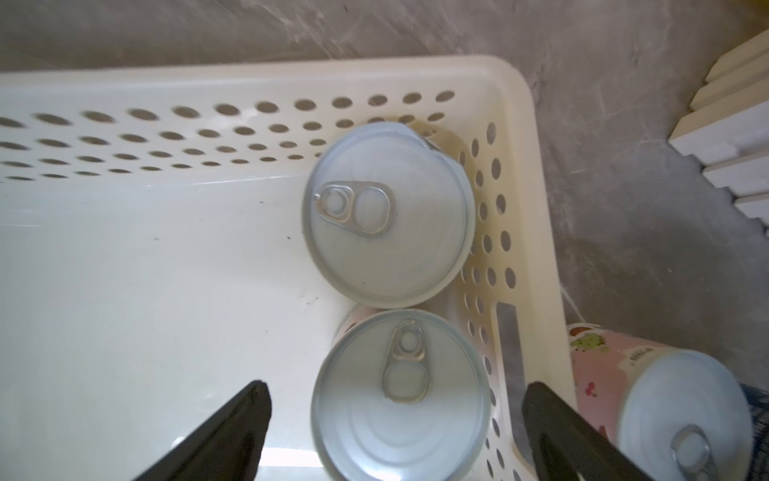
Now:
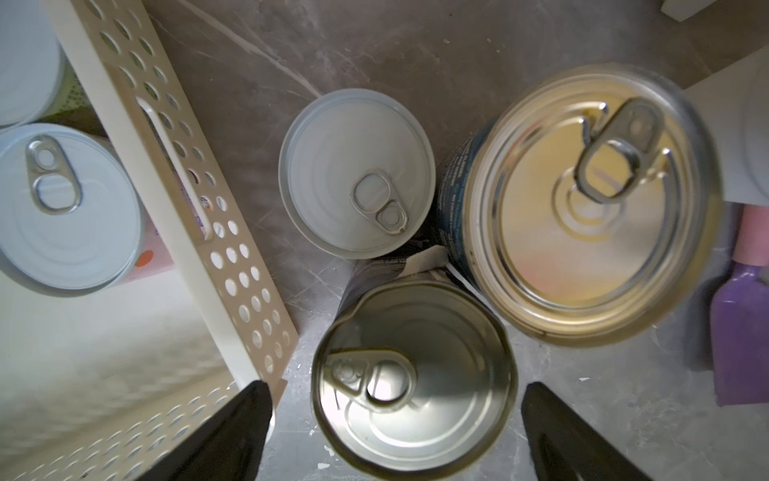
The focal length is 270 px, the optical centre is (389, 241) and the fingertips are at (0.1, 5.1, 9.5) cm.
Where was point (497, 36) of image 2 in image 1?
[708, 277]
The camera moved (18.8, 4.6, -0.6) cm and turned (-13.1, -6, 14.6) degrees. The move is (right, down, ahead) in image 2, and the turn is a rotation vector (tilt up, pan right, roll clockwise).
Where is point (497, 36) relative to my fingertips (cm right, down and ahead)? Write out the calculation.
In image 1: (708, 277)
Lens distortion: small
Without the rotation = (708, 277) rotated by (13.1, 6, -14.6) degrees = (789, 115)
Disparity in x = 789 - 497 = 292 px
Pixels from centre = 789 - 389 = 400 px
Depth = (focal length × move right - pixels from centre × move ahead) / disparity = (270 × 18.8 - 400 × (-0.6)) / 292 = (5076 - (-240)) / 292 = 5316 / 292 = 18.2 cm
Right of the camera ≈ 7.3 cm
Down from the camera ≈ -12.9 cm
From the fingertips = (right, down, depth) - fingertips = (7.3, -12.9, 18.2) - (0.1, 5.1, 9.5) = (7.2, -18.0, 8.7) cm
Would the fingertips close on that exact spot? no
